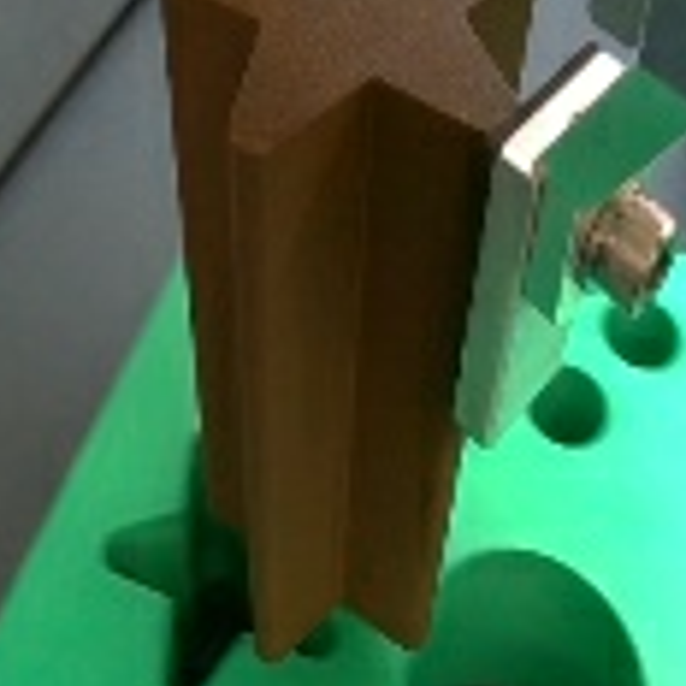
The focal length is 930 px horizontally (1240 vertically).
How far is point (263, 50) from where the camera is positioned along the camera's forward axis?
0.119m

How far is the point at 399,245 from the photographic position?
126 millimetres

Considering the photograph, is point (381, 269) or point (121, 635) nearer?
point (381, 269)

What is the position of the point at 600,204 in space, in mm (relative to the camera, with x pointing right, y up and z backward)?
(29, 12, -108)

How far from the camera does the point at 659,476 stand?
0.224 m

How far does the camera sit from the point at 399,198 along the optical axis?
0.123 meters

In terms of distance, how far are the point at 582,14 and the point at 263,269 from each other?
0.346m

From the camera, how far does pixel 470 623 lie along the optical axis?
0.222 metres

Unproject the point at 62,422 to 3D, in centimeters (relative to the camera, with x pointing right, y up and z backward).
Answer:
(-8.9, -1.9, -28.8)

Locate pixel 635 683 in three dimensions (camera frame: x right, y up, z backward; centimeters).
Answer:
(6.3, -5.5, -19.8)

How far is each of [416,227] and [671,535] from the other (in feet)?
0.400

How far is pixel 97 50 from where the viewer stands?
1.303 ft

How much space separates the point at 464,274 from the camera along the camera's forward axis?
124 mm

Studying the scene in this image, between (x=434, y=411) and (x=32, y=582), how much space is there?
10.9 cm

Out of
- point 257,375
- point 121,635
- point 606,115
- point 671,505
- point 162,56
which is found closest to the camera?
point 606,115

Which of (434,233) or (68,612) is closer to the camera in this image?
(434,233)

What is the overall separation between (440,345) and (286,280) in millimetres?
24

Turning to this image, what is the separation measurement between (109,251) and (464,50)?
232 mm

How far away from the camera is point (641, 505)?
8.64 inches

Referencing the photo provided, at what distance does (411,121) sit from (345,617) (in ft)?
0.345

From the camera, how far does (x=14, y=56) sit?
36.1 centimetres

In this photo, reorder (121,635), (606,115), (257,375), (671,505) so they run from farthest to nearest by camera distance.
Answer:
(671,505) → (121,635) → (257,375) → (606,115)

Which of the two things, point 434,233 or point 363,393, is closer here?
point 434,233
